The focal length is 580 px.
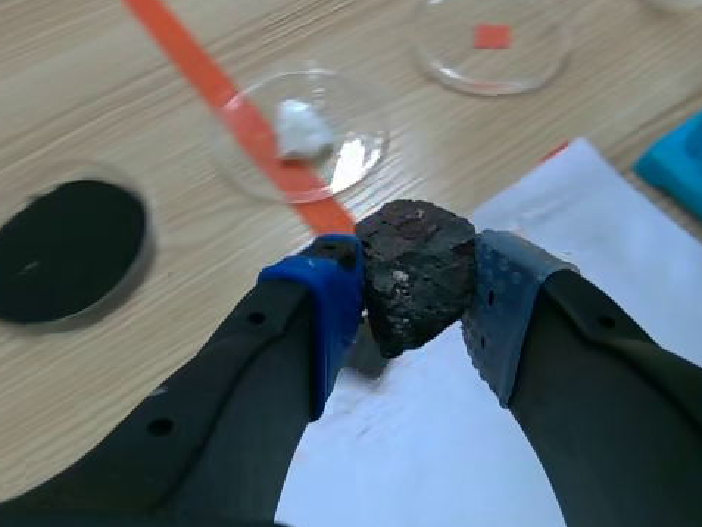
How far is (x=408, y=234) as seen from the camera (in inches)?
4.80

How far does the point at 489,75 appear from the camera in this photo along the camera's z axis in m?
0.32

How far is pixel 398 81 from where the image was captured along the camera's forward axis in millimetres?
319

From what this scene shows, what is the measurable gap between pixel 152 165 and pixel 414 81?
14.7 centimetres

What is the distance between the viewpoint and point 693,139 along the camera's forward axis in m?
0.26

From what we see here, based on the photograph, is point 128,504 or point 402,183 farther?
point 402,183

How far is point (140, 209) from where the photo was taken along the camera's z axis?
27.7cm

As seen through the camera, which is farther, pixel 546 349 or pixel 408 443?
pixel 408 443

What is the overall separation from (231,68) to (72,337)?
172mm

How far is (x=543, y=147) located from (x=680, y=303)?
0.10 m

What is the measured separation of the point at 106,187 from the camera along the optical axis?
0.29 m

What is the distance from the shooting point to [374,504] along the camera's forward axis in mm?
211

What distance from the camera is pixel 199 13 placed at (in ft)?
1.17

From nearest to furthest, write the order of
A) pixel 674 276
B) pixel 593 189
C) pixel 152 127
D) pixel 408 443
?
pixel 408 443 → pixel 674 276 → pixel 593 189 → pixel 152 127

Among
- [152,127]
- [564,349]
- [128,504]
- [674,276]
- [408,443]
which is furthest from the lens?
[152,127]

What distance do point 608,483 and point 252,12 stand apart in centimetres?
34.2

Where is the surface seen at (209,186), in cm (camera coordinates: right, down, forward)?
(-7.0, -3.8, 28.8)

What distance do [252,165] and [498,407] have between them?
6.50 inches

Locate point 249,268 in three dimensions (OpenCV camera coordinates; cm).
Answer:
(-4.6, 0.2, 26.4)

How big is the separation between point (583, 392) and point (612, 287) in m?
0.18

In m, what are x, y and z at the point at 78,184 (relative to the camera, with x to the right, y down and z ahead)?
(-0.135, -0.039, 0.289)

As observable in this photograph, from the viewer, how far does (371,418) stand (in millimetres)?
226

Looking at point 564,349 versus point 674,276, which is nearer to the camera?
point 564,349
